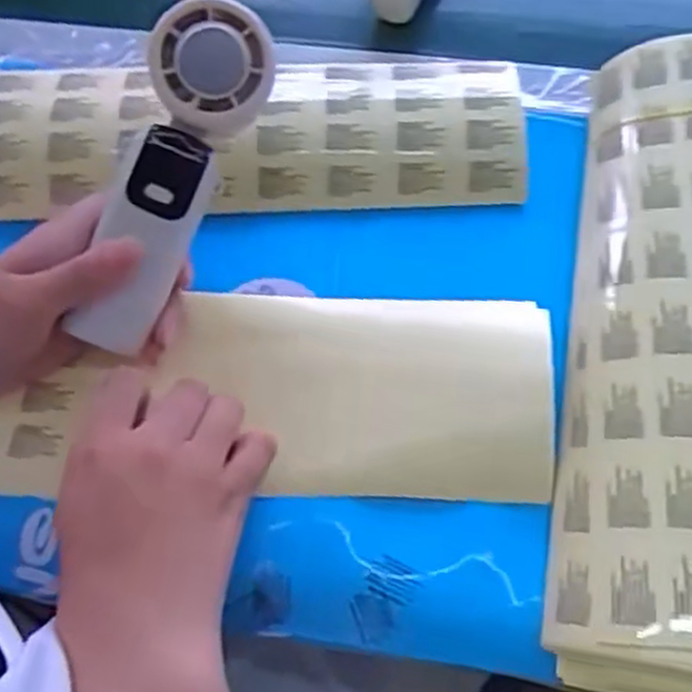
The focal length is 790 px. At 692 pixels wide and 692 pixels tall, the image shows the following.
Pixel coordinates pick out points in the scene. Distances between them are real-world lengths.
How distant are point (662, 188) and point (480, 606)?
0.22 metres

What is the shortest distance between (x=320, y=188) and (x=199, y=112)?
0.09m

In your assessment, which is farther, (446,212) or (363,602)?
(446,212)

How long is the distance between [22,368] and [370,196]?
19.9cm

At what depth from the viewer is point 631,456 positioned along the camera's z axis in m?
0.34

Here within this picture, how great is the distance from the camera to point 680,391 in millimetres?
341

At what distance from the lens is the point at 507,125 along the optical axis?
42.3 centimetres

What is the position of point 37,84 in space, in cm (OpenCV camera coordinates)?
(-17.4, -14.8, 44.0)

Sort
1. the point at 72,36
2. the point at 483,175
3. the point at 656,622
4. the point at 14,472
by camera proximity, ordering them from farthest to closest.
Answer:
the point at 72,36 > the point at 483,175 > the point at 14,472 > the point at 656,622

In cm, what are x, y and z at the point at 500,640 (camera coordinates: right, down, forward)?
(6.7, 12.8, 35.1)

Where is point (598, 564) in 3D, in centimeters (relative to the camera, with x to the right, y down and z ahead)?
(10.4, 9.0, 33.2)

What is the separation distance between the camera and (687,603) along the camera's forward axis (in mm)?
311

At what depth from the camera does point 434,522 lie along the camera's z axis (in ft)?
1.20

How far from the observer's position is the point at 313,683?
485 millimetres

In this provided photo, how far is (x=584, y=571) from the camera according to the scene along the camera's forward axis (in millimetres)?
336

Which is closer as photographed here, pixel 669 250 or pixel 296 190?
pixel 669 250

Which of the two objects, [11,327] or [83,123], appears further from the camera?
[83,123]

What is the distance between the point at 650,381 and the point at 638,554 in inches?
2.93

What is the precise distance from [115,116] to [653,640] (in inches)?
14.35

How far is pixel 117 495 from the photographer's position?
1.006 ft

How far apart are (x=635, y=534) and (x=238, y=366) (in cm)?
19.3

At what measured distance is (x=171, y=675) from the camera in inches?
11.23

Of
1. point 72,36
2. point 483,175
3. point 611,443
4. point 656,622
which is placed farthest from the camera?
point 72,36
